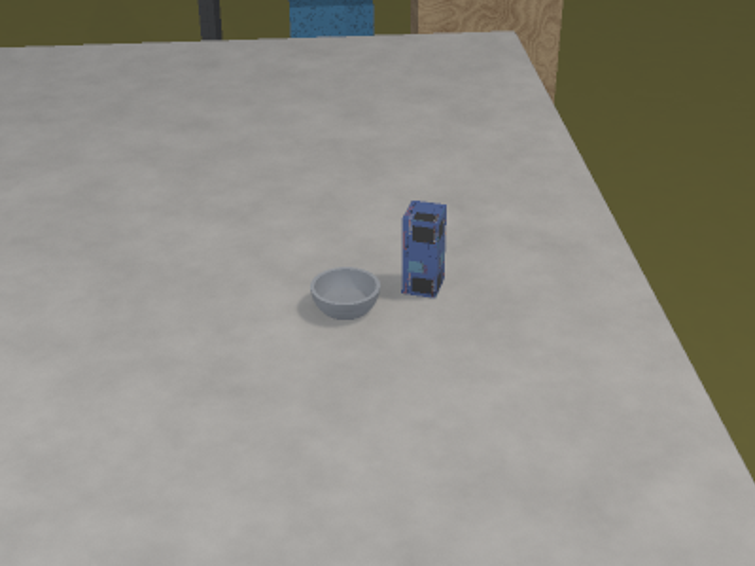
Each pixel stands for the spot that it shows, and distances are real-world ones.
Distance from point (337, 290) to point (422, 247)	0.09 metres
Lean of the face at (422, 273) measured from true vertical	0 degrees
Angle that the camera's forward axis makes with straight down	57 degrees
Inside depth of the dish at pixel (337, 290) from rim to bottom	0.02 metres
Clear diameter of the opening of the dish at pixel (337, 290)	0.06 metres
